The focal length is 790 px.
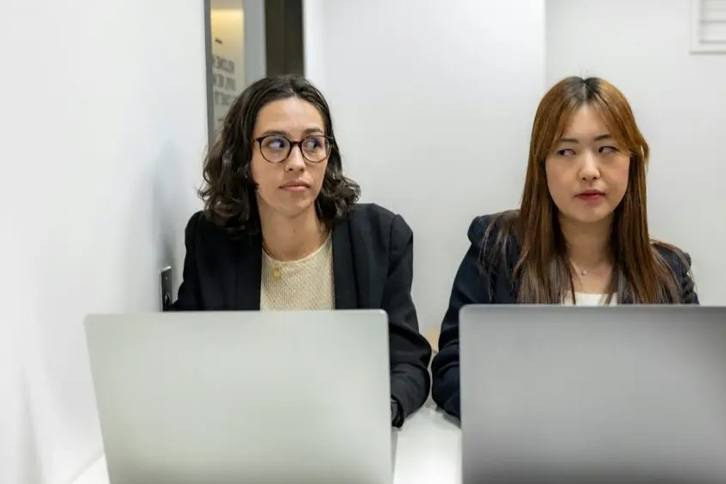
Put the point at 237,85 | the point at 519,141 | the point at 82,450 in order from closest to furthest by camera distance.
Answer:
the point at 82,450, the point at 237,85, the point at 519,141

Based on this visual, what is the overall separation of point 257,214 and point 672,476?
92 centimetres

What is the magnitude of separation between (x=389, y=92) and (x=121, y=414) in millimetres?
2271

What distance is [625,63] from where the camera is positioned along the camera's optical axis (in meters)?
3.34

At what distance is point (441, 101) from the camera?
3.07m

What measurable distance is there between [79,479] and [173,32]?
0.92 meters

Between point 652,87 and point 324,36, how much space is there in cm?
142

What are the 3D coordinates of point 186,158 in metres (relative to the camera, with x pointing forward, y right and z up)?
(1.77, -0.39, 0.19)

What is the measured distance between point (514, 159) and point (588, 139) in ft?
5.17

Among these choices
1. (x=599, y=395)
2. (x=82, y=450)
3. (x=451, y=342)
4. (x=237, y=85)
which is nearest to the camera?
(x=599, y=395)

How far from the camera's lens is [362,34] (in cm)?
309

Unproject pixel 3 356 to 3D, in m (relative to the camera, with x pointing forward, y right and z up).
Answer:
(1.02, -0.46, -0.15)

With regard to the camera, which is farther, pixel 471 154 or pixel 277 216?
pixel 471 154

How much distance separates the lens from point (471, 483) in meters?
1.05

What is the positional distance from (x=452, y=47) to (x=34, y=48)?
7.08 feet

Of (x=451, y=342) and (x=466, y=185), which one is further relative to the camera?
(x=466, y=185)

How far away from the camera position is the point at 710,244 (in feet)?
11.1

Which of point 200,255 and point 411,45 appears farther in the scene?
point 411,45

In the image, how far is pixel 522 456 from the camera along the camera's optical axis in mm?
1014

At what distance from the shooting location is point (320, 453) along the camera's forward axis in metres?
1.02

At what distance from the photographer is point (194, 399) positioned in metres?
1.00

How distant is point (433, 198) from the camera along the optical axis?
3117 millimetres

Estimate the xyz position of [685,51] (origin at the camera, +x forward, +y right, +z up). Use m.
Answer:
(3.31, 1.37, 0.81)
